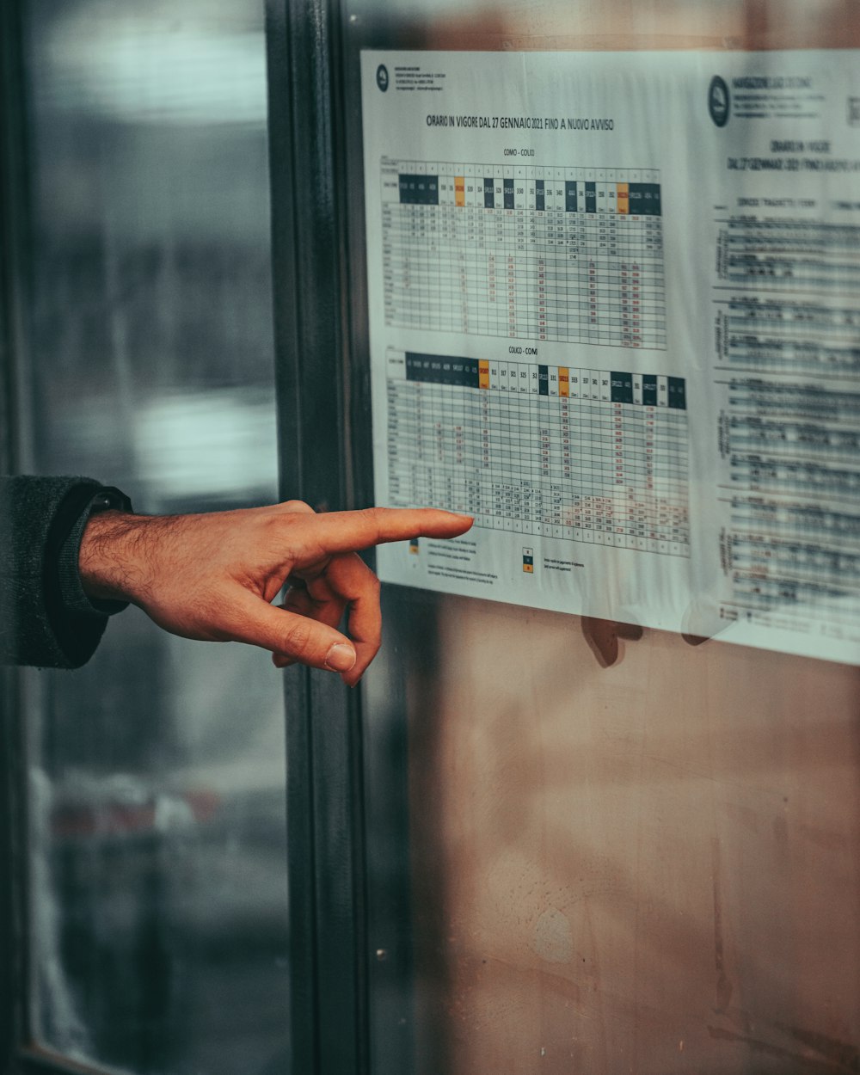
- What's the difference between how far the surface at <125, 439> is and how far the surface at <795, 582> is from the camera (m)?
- The gap is 0.31 meters.
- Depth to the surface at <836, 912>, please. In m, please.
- Roughly 1.12 meters from the viewpoint.
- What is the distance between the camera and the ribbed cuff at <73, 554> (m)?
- That's 1.25 meters.
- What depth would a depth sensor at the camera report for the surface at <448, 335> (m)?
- 1.22 meters or so.
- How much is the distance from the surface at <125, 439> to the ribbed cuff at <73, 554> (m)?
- That's roughly 0.17 meters.
